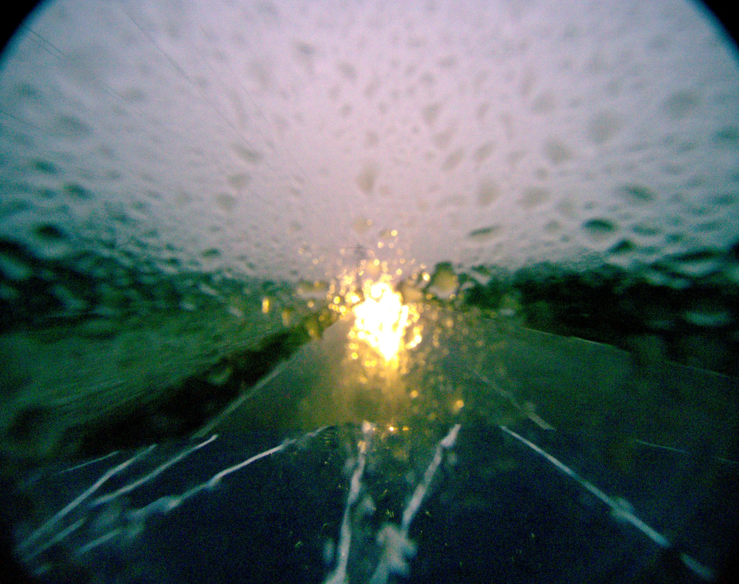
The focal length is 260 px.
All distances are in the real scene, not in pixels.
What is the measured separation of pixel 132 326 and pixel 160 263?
24776 millimetres

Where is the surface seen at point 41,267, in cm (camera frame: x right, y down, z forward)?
(-5210, -442, 4104)

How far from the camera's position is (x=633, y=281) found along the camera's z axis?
1818 cm

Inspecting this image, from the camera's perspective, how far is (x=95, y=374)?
617 inches

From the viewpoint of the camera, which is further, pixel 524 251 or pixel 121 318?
pixel 121 318

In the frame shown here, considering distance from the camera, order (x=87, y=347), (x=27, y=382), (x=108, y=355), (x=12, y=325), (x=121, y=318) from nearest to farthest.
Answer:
(x=27, y=382)
(x=108, y=355)
(x=87, y=347)
(x=12, y=325)
(x=121, y=318)

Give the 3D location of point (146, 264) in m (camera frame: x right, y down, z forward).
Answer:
(-48.48, -6.63, 56.09)

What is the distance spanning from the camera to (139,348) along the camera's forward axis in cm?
2281

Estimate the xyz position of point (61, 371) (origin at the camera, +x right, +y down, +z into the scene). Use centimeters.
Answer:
(-1951, 484, 1634)

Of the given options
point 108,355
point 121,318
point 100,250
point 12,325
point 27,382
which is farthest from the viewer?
point 100,250

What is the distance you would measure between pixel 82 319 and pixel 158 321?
15.6 m

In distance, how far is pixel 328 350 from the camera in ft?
24.7

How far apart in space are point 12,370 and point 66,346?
28.1 ft

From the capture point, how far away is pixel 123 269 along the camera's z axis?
185ft

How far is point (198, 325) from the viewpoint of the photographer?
38158 millimetres

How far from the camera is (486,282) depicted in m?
49.8

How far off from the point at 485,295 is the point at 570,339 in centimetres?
3410

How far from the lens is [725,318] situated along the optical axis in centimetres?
1187

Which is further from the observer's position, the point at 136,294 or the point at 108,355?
the point at 136,294

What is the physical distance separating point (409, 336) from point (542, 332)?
4.95m

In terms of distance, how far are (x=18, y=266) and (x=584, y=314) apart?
6636cm

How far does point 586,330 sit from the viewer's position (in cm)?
1268

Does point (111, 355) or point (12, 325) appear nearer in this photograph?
point (111, 355)
